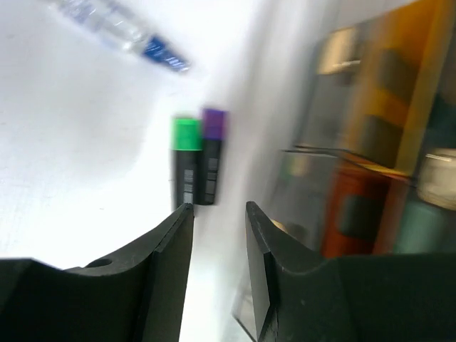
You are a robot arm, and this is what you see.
To move the bottle near (107, 18) away from the middle of the image, do I slide it right or left?
left
From the camera's viewpoint, on which side of the purple cap near (212, 117) is the bottle near (107, 18) located: left or right?
left
